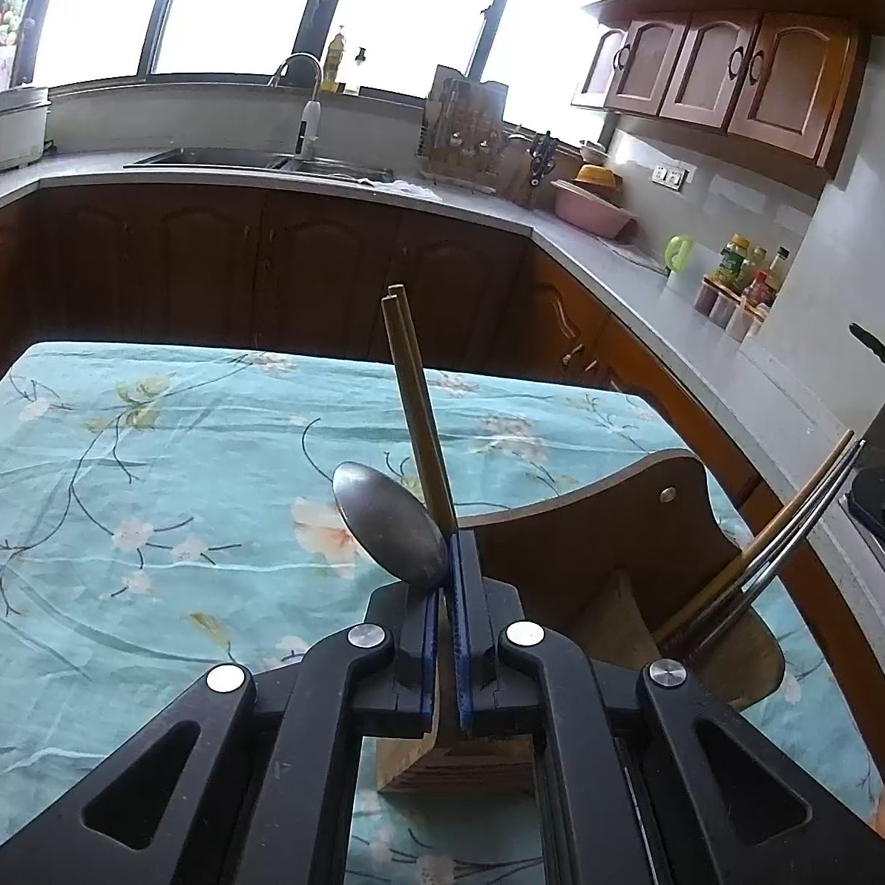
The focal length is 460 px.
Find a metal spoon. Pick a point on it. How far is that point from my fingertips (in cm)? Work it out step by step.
Where the fingertips would meet: pixel (442, 547), depth: about 13.1 cm
Metal spoon: pixel (380, 511), depth: about 9.3 cm
Ahead = object depth - fingertip depth = 9.3 - 13.1 = -3.8 cm
Right of the fingertips: about -1.3 cm
Down from the fingertips: about -1.7 cm
Distance = sqrt(ahead^2 + right^2 + down^2) = sqrt((-3.8)^2 + (-1.3)^2 + (-1.7)^2) = 4.4 cm
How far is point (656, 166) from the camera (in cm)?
139.5
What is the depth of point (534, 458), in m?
0.415
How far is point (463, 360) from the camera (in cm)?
140.8
